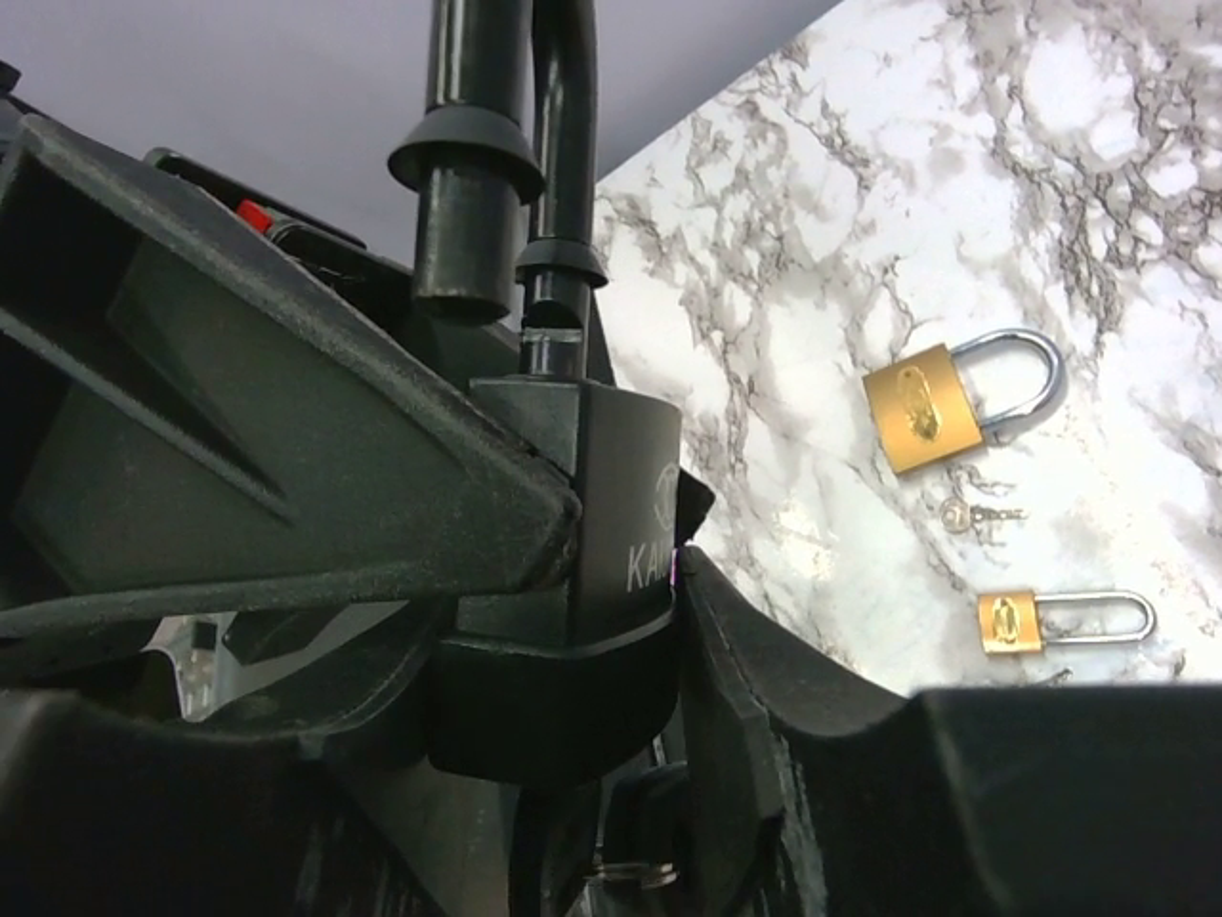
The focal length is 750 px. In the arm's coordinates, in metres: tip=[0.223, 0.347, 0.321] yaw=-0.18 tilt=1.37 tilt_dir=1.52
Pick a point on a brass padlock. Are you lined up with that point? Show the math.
Brass padlock: pixel (923, 411)
Where the gripper would land if lowered straight down: (585, 561)
Error right in the image ~ 0.027 m
Error up in the image ~ 0.160 m
Image right, in the arm's axes = (cos(yaw), sin(yaw)) = (cos(-0.18), sin(-0.18)) = (0.984, -0.179)
Image up, in the arm's axes = (-sin(yaw), cos(yaw)) = (0.179, 0.984)
Move = error right * image right + error up * image up = 0.027 * (0.984, -0.179) + 0.160 * (0.179, 0.984) = (0.055, 0.153) m
Target = tip + move = (0.223, 0.347) + (0.055, 0.153) = (0.278, 0.500) m
Distance to move = sqrt(0.055**2 + 0.153**2) = 0.163 m
Lined up (within 0.02 m)? 0.163 >= 0.02, so no
